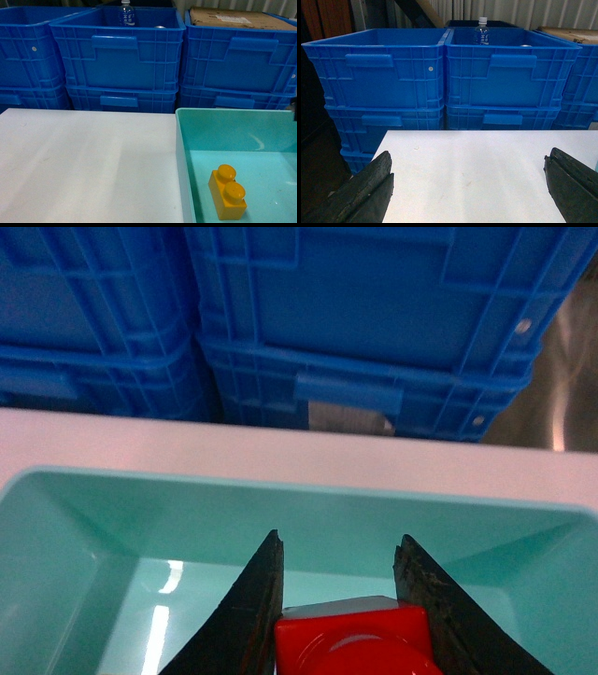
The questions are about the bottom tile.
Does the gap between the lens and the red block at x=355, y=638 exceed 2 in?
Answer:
yes
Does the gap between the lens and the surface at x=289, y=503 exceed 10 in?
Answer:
no
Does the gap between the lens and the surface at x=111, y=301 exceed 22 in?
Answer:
no
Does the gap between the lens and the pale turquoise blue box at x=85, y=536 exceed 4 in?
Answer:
yes
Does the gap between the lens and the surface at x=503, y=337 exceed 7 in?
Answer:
yes
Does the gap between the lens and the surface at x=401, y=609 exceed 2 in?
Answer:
yes
